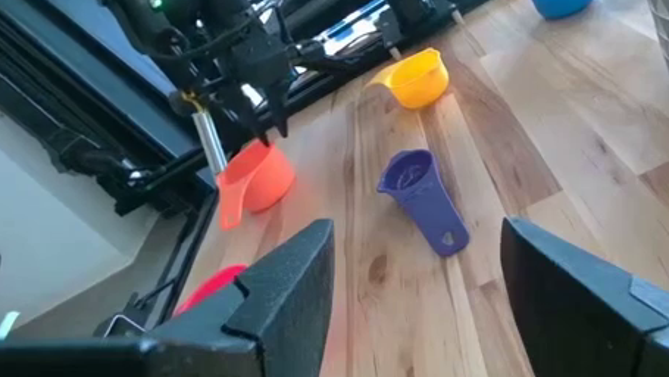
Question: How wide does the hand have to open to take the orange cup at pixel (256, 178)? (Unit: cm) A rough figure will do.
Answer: Roughly 10 centimeters

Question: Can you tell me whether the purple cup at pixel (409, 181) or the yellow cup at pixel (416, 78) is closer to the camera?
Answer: The purple cup

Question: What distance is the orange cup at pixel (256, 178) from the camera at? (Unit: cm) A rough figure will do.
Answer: Roughly 56 centimeters

